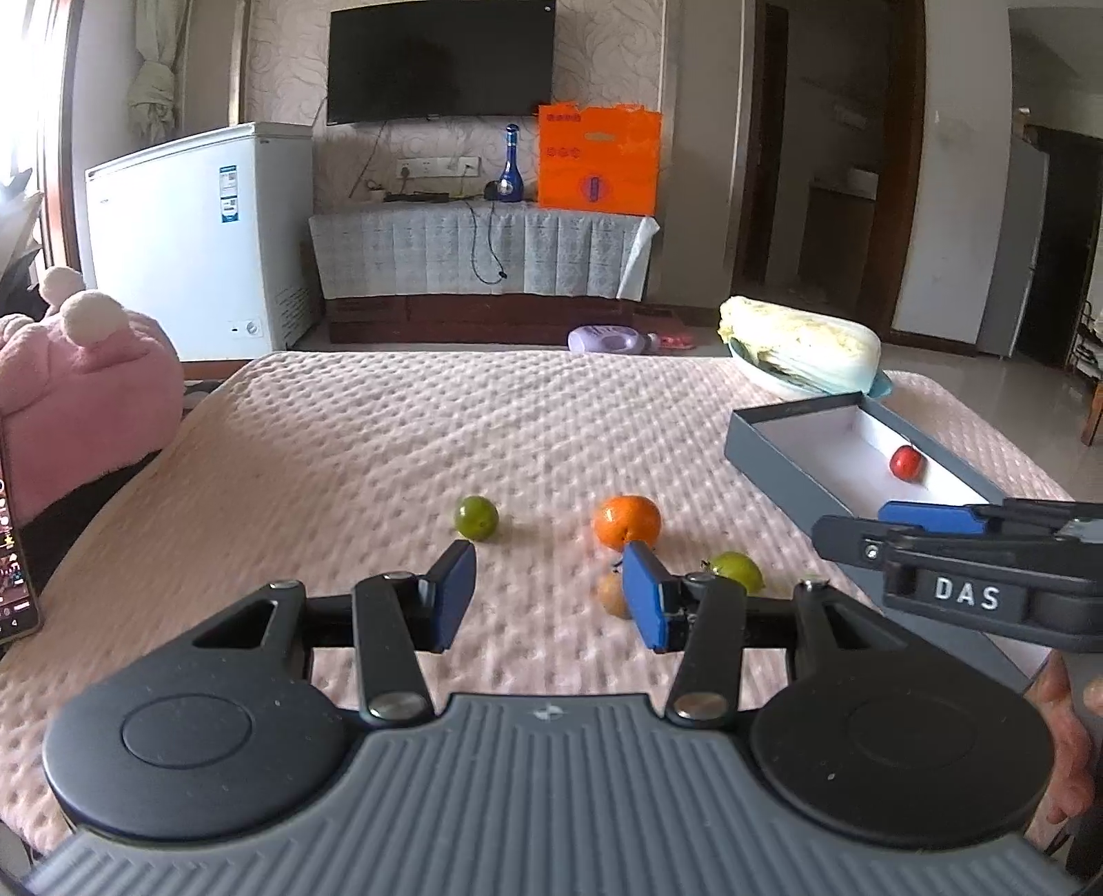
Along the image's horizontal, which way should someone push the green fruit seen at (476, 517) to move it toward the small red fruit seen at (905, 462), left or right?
right

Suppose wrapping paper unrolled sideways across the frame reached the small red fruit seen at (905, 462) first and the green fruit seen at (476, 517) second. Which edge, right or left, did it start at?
right

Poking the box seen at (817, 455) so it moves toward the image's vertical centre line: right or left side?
right

